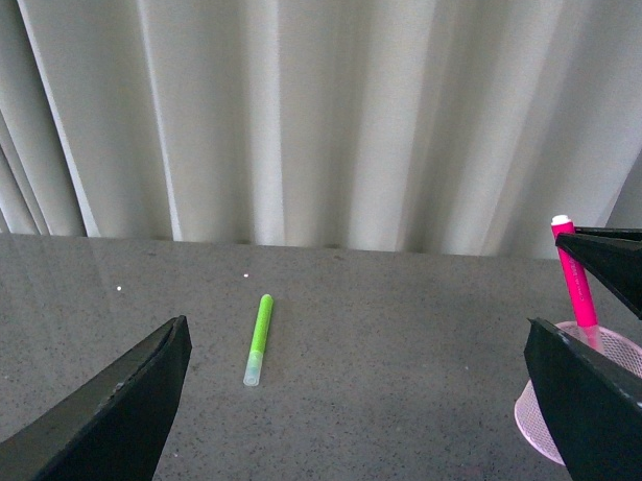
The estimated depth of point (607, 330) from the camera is 381 mm.
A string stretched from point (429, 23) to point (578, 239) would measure 320 mm.
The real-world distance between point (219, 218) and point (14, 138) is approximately 296 mm.
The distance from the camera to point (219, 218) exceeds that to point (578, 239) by 376 mm.
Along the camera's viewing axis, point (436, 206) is 663 mm out.
